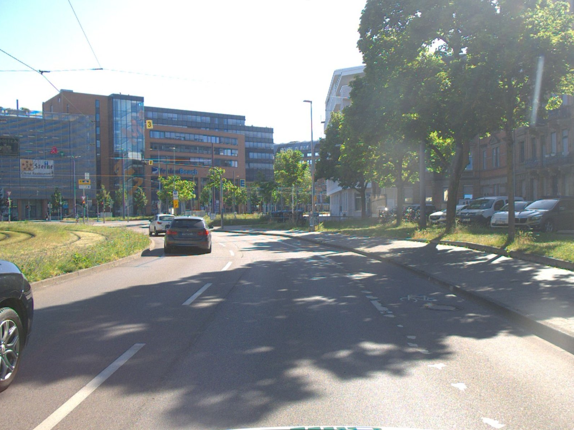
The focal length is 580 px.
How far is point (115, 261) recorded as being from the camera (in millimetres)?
16874

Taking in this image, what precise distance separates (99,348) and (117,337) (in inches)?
19.6

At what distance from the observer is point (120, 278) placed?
43.6 ft

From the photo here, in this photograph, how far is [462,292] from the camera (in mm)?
11058

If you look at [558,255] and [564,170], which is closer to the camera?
[558,255]

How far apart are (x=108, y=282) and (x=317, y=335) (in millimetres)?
6753

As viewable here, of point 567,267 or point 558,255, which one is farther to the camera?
point 558,255

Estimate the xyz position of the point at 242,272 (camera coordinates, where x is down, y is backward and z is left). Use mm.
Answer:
(1403, -14998, 1152)

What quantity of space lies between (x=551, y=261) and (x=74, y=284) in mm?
10603

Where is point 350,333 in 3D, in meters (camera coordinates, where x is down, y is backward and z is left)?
(1.43, -7.33, -0.81)

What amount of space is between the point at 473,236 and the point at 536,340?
15545mm

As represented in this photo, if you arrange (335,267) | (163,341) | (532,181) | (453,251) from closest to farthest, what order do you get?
(163,341) → (335,267) → (453,251) → (532,181)

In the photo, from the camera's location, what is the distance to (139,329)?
7467 millimetres

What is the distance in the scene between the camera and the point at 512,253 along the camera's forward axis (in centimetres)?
1612

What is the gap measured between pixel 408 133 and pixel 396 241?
4464 mm

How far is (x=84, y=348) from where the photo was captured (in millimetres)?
6477

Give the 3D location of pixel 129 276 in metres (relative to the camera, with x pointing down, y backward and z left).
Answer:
(1.38, -13.77, 3.70)

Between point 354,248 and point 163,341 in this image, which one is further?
point 354,248

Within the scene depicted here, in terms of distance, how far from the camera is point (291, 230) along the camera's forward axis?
138ft

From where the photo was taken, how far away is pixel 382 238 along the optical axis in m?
28.0

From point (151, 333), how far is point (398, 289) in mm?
5759

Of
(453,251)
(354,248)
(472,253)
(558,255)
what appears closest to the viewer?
(558,255)

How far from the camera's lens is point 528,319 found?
8061 mm
